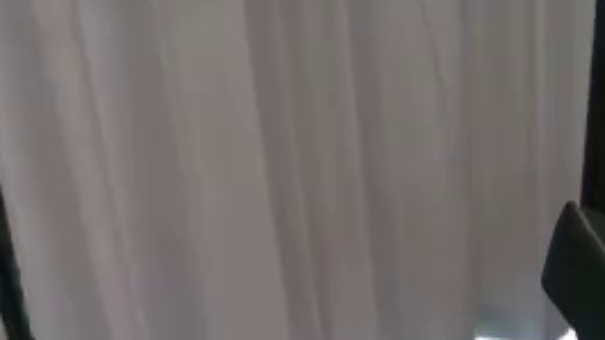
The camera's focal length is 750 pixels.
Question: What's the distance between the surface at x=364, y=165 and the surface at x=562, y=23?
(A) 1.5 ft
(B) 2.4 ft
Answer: (A)

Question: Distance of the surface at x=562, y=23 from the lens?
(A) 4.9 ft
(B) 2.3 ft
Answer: (A)

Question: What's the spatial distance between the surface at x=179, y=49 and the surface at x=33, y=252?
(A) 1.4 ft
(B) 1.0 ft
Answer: (A)

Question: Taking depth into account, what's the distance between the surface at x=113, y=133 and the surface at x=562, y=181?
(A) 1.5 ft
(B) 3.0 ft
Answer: (B)

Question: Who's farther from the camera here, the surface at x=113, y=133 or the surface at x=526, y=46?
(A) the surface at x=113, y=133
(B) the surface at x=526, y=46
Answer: (B)

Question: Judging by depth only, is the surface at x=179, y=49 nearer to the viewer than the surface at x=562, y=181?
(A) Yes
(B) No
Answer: (A)

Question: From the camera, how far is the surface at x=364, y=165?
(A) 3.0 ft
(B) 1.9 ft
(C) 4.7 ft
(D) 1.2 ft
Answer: (C)

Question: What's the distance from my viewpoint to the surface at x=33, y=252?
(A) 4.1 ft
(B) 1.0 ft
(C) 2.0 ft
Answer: (A)

